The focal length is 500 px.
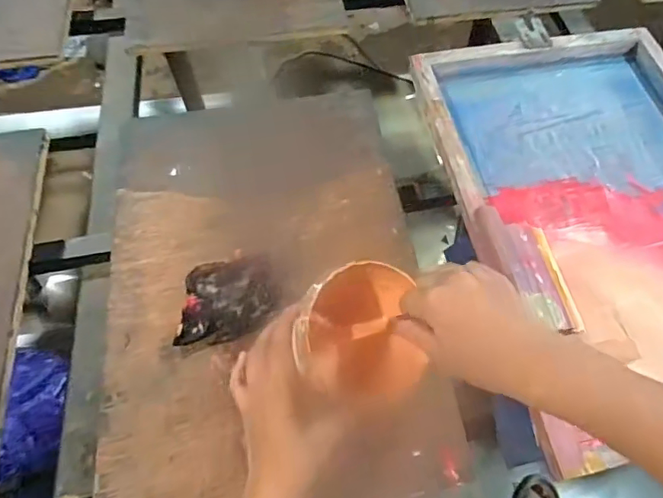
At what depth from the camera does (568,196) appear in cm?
71.9

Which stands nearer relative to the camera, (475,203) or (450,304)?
(450,304)

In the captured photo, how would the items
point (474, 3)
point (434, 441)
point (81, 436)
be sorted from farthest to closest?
1. point (474, 3)
2. point (81, 436)
3. point (434, 441)

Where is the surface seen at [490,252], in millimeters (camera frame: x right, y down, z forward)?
(205, 5, 630)

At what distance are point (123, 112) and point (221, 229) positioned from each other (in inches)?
15.65

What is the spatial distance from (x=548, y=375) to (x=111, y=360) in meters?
0.53

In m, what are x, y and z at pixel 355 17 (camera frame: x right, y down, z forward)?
(0.115, -1.091, 2.284)

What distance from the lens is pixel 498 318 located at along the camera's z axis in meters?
0.35

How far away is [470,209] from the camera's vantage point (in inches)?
26.32

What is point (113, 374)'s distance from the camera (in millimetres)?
656

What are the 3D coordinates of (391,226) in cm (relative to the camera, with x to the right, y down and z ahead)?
(8.8, -3.3, 71.8)

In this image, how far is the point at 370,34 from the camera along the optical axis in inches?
89.39

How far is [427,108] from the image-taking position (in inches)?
30.83

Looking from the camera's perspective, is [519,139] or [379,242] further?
[519,139]

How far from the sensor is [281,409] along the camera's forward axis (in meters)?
0.47

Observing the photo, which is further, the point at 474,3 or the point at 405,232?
the point at 474,3

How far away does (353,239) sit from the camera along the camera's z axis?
2.340ft

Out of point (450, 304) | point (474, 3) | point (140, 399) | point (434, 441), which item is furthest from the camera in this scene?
point (474, 3)

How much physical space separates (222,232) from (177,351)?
17.1 cm

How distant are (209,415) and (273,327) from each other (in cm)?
21.3

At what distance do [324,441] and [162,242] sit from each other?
0.38 m

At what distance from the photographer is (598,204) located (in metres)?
0.71

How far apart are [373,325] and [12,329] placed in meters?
0.48
